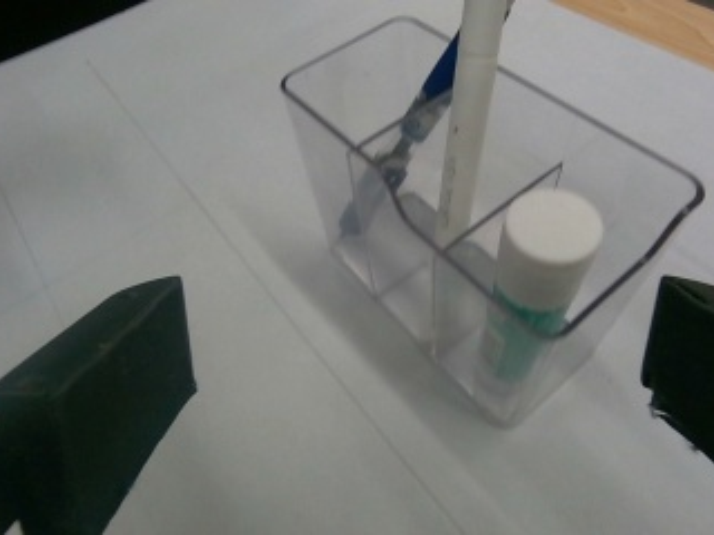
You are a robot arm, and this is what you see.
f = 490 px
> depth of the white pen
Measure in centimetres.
15.8
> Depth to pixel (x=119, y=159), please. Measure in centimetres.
31.8
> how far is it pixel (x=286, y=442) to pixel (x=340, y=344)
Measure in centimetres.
4.8
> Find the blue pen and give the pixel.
(x=425, y=105)
